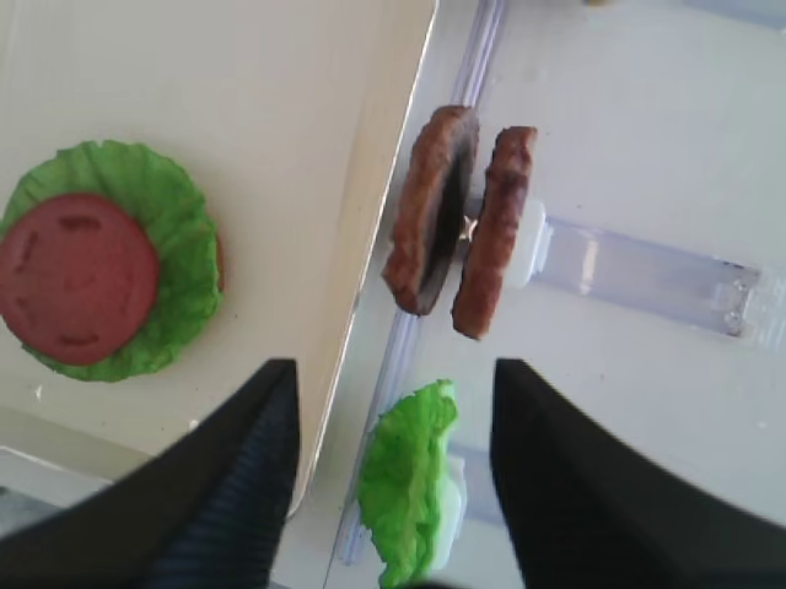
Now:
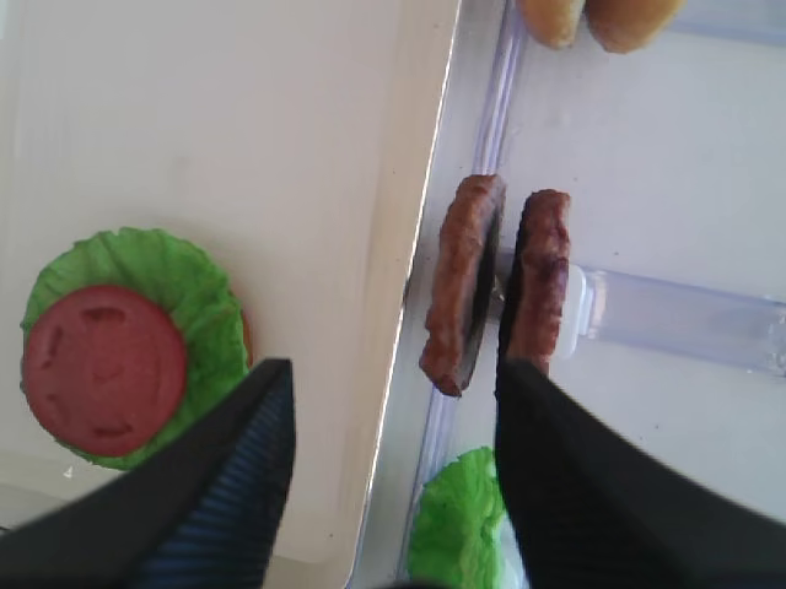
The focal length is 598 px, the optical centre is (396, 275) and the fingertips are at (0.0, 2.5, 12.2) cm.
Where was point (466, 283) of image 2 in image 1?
[432, 195]
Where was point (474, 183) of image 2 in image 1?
[449, 110]
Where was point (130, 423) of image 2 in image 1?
[97, 334]
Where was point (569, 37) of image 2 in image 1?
out of view
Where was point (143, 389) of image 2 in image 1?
[112, 300]
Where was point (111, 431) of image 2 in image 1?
[77, 340]
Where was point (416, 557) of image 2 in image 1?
[367, 487]
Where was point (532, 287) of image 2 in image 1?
[492, 200]
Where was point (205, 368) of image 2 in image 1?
[176, 285]
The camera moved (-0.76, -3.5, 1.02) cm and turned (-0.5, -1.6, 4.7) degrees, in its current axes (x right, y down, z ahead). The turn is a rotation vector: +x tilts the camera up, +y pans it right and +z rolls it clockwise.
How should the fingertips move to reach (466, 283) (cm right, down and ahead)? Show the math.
In image 1: (432, 195)
Lens distortion: small
Without the rotation = (432, 195) rotated by (0.5, 1.6, -4.7) degrees = (442, 186)
Parallax in y = 186 - 283 = -97 px
Pixels from centre = 186 - 275 = -89 px
Depth = (focal length * move down - pixels from centre * move ahead) / parallax = (598 * (-3.5) - (-89) * 1.02) / (-97) = (-2093 - (-90.78)) / (-97) = -2002.22 / (-97) = 20.6 cm
Right of the camera = (x - centre x) * depth / focal length = (466 - 396) * 20.6 / 598 = 2.4 cm
Down from the camera = (y - centre y) * depth / focal length = (283 - 275) * 20.6 / 598 = 0.3 cm
From the fingertips = (right, down, depth) - fingertips = (2.4, 0.3, 20.6) - (0.0, 2.5, 12.2) = (2.4, -2.2, 8.4) cm
Between the fingers? no
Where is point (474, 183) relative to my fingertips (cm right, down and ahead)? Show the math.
In image 1: (449, 110)
Lens distortion: small
Without the rotation = (449, 110) rotated by (0.5, 1.6, -4.7) degrees = (452, 99)
Parallax in y = 99 - 183 = -84 px
Pixels from centre = 99 - 275 = -176 px
Depth = (focal length * move down - pixels from centre * move ahead) / parallax = (598 * (-3.5) - (-176) * 1.02) / (-84) = (-2093 - (-179.52)) / (-84) = -1913.48 / (-84) = 22.8 cm
Right of the camera = (x - centre x) * depth / focal length = (474 - 396) * 22.8 / 598 = 3.0 cm
Down from the camera = (y - centre y) * depth / focal length = (183 - 275) * 22.8 / 598 = -3.5 cm
From the fingertips = (right, down, depth) - fingertips = (3.0, -3.5, 22.8) - (0.0, 2.5, 12.2) = (3.0, -6.0, 10.6) cm
Between the fingers? no
